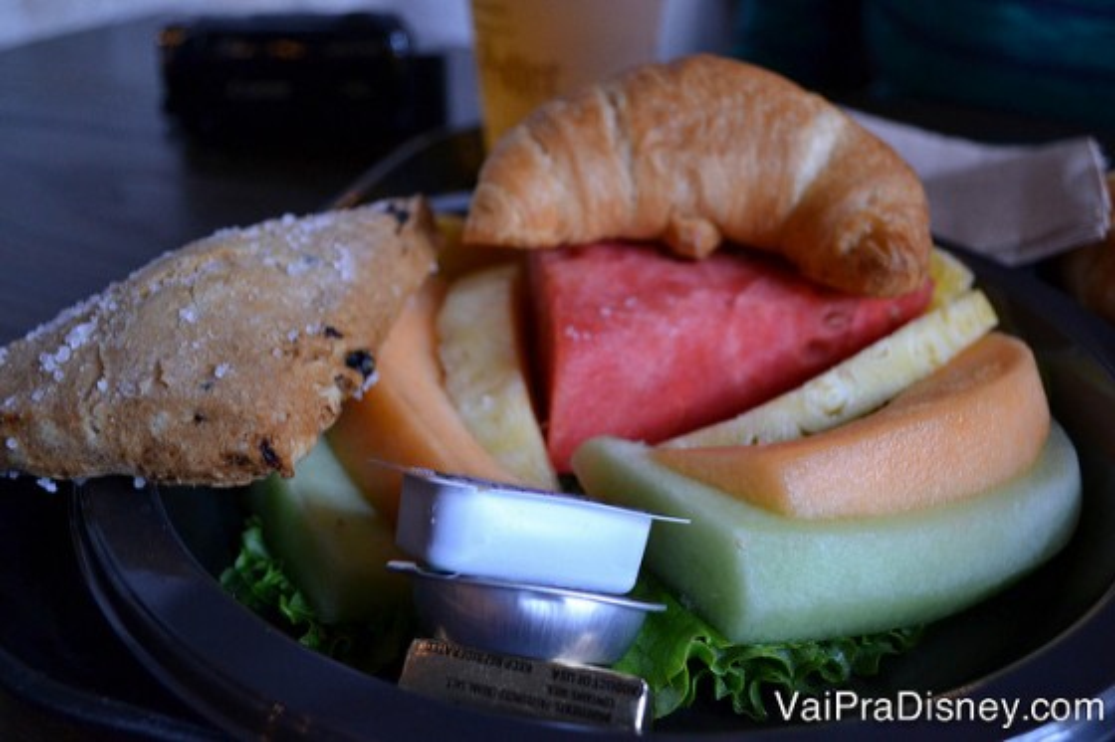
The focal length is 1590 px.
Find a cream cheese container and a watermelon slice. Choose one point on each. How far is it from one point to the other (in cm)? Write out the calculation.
Cream cheese container: at (520, 534), depth: about 28.6 cm
Watermelon slice: at (681, 339), depth: about 36.7 cm
Gap across the image: about 5.1 cm
Depth gap = 36.7 - 28.6 = 8.1 cm
Straight-line distance = sqrt(gap across the image^2 + depth gap^2) = sqrt(5.1^2 + 8.1^2) = 9.6 cm
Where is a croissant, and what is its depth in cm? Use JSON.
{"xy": [707, 176], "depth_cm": 38.2}
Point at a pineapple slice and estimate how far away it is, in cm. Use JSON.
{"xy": [857, 376], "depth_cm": 36.2}
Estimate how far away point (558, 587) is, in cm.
29.0
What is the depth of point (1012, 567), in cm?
32.2
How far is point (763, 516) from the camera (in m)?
0.31
